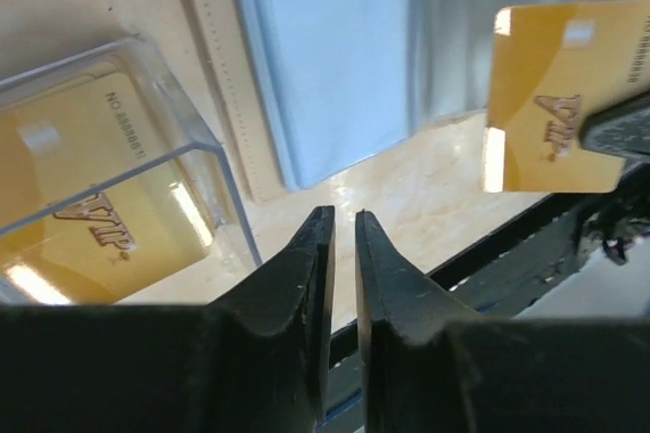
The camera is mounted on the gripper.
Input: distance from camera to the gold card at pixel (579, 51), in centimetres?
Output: approximately 16.0 cm
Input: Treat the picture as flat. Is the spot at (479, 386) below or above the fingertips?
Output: below
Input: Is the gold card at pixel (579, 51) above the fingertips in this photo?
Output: yes
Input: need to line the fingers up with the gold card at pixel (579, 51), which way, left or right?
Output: right
